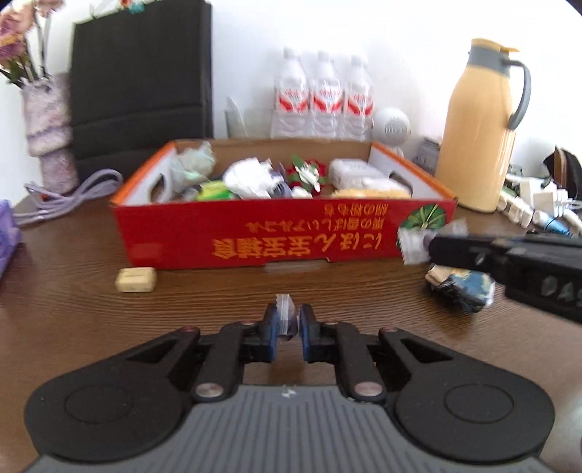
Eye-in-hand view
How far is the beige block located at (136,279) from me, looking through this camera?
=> ~20.5 cm.
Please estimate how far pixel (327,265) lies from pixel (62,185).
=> ~51.1 cm.
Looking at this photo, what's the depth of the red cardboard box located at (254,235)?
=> ~22.2 cm.
